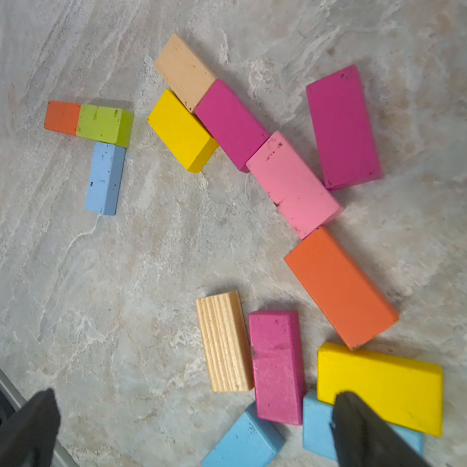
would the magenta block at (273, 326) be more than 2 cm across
Yes.

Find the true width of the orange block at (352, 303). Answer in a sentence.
The orange block at (352, 303) is approximately 3.1 cm in width.

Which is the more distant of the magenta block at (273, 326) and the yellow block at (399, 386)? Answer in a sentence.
Comparing the magenta block at (273, 326) with the yellow block at (399, 386), the object at greater depth is the magenta block.

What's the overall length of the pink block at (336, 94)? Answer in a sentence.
Physically, the pink block at (336, 94) is about 6.3 cm in length.

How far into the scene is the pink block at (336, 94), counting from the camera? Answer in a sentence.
The distance between the lens and the pink block at (336, 94) is 19.4 cm.

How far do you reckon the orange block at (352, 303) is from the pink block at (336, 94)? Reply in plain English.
Straight-line distance, the orange block at (352, 303) to the pink block at (336, 94): 11.1 cm.

